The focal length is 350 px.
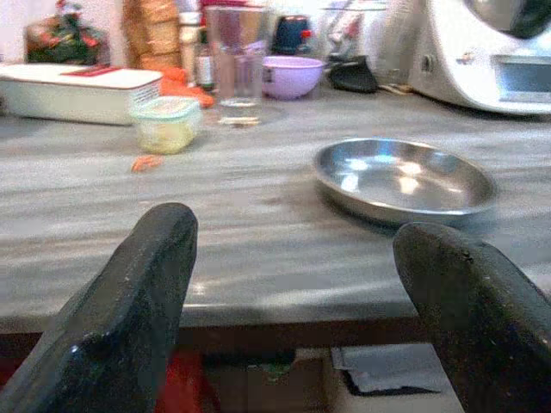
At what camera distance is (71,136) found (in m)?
0.438

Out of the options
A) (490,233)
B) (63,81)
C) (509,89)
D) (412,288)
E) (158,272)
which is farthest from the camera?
(509,89)

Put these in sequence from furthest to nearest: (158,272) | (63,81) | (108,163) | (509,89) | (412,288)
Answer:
(509,89)
(63,81)
(108,163)
(412,288)
(158,272)

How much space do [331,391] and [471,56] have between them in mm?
737

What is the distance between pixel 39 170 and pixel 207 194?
17.7 cm

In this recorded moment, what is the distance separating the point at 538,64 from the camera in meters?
0.587

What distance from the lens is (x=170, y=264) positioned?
78 mm

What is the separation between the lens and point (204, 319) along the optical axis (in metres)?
0.207

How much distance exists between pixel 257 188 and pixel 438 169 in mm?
176

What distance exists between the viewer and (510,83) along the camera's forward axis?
0.577m

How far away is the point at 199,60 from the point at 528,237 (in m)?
0.610

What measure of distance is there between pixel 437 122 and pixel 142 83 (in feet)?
1.471

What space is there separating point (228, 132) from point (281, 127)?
3.06 inches

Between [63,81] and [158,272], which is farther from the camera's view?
[63,81]

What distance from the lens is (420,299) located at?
0.304 ft

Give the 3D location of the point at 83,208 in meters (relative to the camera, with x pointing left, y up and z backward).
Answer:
(0.160, -0.003, -0.287)

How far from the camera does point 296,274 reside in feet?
0.741

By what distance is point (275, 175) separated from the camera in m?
0.357

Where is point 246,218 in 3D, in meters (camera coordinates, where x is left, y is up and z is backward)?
(0.025, -0.011, -0.283)

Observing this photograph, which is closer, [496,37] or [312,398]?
[496,37]

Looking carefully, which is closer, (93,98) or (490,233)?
(490,233)

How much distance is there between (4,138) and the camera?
1.386 feet

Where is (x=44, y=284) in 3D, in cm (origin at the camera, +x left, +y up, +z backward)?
(14.1, -4.8, -21.0)
